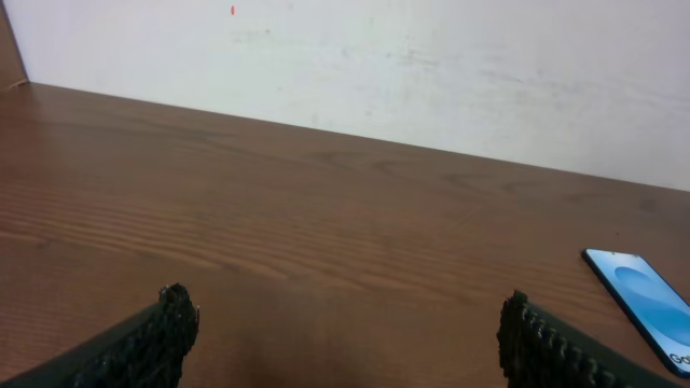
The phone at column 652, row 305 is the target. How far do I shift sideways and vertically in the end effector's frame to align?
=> Right: 30.9 centimetres, down: 18.4 centimetres
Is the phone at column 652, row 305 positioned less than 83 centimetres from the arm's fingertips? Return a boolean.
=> True
